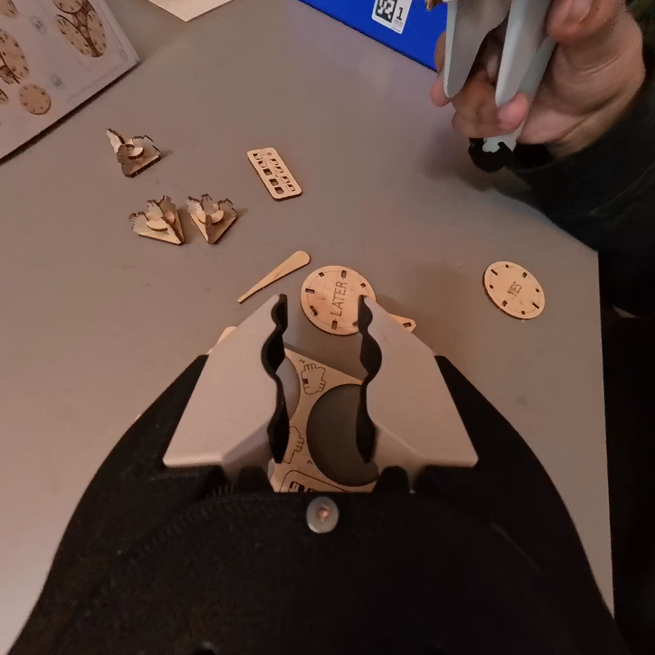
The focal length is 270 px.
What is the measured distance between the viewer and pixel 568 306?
22.8 cm

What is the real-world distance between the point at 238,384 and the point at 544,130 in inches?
11.01

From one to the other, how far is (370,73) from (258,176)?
8.42 inches

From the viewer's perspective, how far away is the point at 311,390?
0.159 m

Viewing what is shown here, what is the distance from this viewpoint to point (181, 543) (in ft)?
0.152

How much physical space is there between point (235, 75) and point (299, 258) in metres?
0.214

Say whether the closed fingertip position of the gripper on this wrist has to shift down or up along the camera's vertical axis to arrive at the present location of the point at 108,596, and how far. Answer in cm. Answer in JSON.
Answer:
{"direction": "down", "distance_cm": 5.5}

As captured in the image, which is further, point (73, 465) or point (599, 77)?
point (599, 77)

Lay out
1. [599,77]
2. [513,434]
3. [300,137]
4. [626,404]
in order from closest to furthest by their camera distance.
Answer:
[513,434]
[599,77]
[626,404]
[300,137]

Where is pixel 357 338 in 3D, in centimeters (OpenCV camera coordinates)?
(2.0, 0.7, 18.1)

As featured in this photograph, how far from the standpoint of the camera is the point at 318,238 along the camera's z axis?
20.7 cm

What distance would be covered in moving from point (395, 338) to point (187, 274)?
0.141 metres

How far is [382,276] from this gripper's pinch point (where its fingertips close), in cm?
7.0

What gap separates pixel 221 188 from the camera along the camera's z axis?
207 mm

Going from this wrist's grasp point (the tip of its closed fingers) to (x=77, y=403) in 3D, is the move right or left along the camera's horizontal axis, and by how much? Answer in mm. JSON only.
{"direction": "left", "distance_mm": 125}

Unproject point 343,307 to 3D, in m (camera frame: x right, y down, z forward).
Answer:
(0.011, -0.014, 0.186)

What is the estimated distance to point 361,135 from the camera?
0.865 ft

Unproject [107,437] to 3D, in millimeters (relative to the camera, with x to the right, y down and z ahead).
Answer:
(-108, 54, 135)

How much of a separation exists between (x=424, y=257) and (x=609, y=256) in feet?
0.652

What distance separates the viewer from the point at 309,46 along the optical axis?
306 mm

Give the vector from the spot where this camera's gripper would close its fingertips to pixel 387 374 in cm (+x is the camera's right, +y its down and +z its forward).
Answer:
(1.9, 2.9, -6.6)

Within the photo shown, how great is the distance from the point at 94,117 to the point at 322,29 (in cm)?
28.3

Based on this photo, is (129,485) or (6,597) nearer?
(129,485)

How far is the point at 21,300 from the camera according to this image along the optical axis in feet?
0.496

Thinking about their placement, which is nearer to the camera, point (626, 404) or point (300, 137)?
point (626, 404)

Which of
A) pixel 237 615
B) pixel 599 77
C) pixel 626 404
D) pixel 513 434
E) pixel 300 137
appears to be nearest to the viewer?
pixel 237 615

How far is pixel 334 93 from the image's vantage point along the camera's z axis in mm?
280
